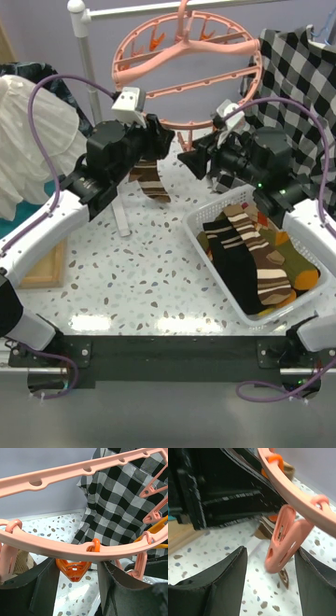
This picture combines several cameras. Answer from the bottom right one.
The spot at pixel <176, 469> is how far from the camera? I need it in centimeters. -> About 12.2cm
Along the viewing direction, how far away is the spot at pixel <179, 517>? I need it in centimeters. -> About 14.2cm
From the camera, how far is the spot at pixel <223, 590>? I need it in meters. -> About 0.082m
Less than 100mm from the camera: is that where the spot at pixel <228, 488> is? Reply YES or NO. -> NO
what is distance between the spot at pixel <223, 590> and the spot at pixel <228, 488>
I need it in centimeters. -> About 8.4cm
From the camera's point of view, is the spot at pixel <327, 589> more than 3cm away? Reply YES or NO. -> YES
